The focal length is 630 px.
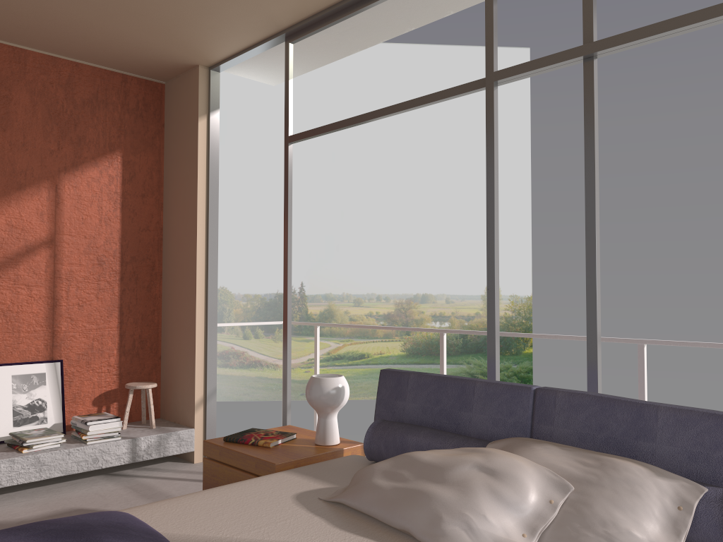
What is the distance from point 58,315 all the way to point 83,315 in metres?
0.19

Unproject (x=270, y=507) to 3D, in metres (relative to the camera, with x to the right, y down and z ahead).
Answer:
(-0.32, 0.83, 2.20)

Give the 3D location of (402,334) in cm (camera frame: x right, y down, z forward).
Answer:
(143, 223, 2208)

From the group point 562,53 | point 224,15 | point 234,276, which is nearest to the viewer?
point 562,53

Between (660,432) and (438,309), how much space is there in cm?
2023

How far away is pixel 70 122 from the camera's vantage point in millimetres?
4870

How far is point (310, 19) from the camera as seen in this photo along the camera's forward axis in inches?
163

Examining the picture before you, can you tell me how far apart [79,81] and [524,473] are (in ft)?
14.9

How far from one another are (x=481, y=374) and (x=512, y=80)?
20008mm

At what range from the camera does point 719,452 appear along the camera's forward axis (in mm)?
1942

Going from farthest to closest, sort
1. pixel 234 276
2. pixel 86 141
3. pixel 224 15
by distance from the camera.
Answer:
pixel 234 276 → pixel 86 141 → pixel 224 15

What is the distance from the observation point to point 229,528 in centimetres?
200

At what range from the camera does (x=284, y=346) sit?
14.2 feet

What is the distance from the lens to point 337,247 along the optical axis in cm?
2201

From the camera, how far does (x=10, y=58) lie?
4587 mm

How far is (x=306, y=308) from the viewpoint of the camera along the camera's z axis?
21.8 metres

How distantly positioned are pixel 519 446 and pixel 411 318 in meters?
20.0

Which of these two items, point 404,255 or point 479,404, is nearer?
point 479,404

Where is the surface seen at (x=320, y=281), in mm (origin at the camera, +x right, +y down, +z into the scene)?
(-1421, 383, 21920)

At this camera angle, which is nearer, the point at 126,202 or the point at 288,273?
the point at 288,273

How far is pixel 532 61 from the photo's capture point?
2.95 metres

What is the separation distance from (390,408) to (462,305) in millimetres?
19654

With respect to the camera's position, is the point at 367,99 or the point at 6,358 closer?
the point at 6,358
